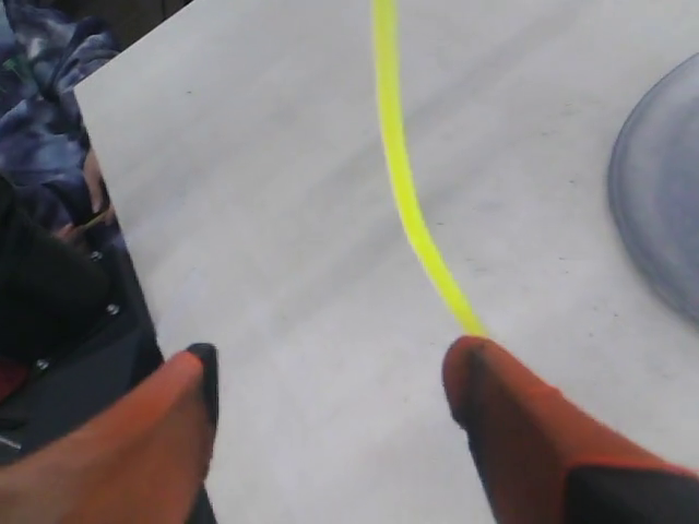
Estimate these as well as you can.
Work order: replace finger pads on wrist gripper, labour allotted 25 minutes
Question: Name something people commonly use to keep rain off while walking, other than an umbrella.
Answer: A raincoat

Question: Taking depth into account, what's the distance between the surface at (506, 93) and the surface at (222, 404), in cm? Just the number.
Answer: 33.0

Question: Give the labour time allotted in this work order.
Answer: The work order allots 25 minutes of labour.

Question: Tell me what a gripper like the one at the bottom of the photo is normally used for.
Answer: It is normally used for grasping, holding and moving objects.

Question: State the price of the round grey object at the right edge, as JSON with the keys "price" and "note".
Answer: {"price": null, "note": "The price can't be told from the photo."}

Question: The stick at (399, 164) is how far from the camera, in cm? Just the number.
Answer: 45.1

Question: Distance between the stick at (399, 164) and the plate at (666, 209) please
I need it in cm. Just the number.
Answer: 19.8

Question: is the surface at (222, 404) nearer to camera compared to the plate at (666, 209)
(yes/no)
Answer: No

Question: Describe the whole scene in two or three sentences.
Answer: Two orange and black gripper fingers reach in from the bottom over a pale, slightly marked tabletop. A thin, curved, bright yellow-green strip runs down from the top edge toward the right finger, and part of a round grey plate-like object is at the right edge. Past the table's edge on the left are dark items and some blue patterned fabric.

